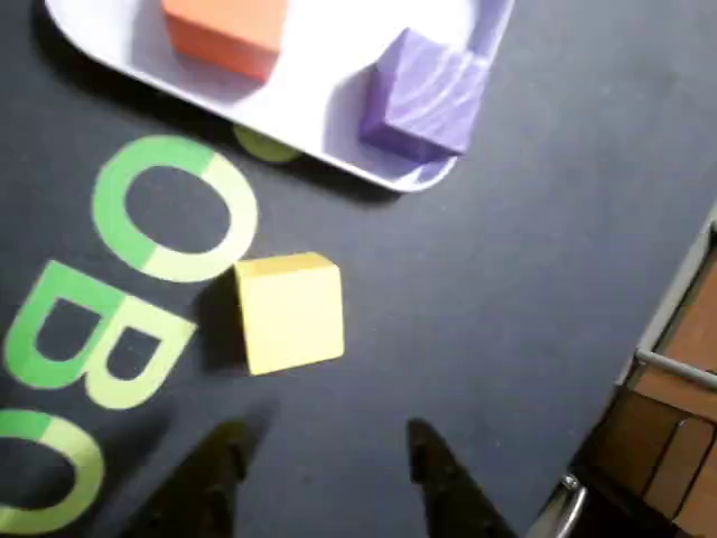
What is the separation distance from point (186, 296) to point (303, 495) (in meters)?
0.089

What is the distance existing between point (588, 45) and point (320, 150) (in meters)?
0.109

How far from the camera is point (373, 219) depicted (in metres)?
0.129

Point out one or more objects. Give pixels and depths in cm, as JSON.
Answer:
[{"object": "tray", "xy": [336, 67], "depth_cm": 11.6}, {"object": "purple block", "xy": [424, 94], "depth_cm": 10.1}, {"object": "yellow block", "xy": [288, 309], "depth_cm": 10.4}, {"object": "orange block", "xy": [224, 28], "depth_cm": 8.8}]

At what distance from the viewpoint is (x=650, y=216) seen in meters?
0.172

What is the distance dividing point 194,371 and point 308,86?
95 mm

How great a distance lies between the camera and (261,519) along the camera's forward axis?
14.4 centimetres

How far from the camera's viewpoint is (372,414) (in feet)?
0.487

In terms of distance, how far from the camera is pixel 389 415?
0.495ft

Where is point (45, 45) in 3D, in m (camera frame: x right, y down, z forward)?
(-0.077, -0.056, 0.094)

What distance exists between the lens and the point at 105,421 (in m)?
0.119

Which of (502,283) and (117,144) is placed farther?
(502,283)

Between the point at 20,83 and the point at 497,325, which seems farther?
the point at 497,325

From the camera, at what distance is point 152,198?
109mm

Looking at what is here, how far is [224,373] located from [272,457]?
38 mm

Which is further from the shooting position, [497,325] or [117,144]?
[497,325]

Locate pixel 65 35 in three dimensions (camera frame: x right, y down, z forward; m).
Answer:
(-0.070, -0.058, 0.092)

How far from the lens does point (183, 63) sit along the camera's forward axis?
0.104m
